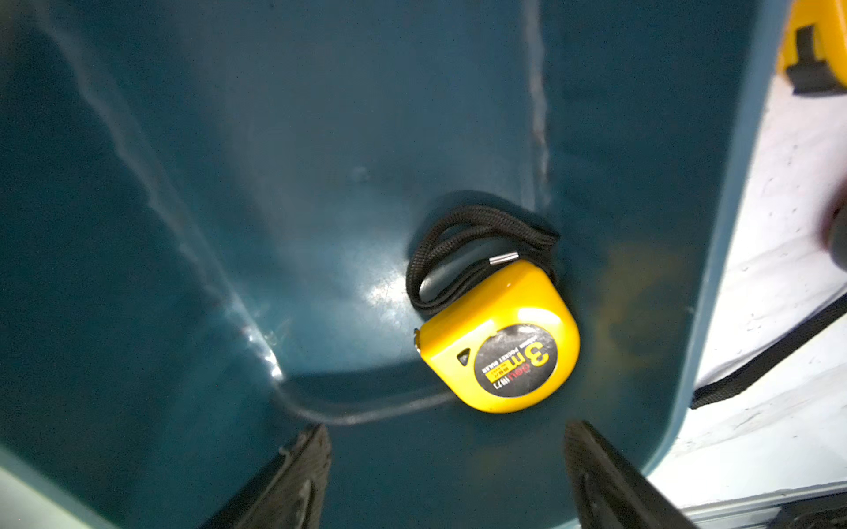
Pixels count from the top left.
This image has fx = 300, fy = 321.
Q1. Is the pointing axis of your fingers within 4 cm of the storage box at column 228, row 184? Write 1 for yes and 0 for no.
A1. 0

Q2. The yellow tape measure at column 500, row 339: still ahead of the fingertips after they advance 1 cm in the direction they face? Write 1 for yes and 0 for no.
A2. 1

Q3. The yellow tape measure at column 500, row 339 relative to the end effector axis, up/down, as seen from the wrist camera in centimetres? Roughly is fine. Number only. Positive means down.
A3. -1

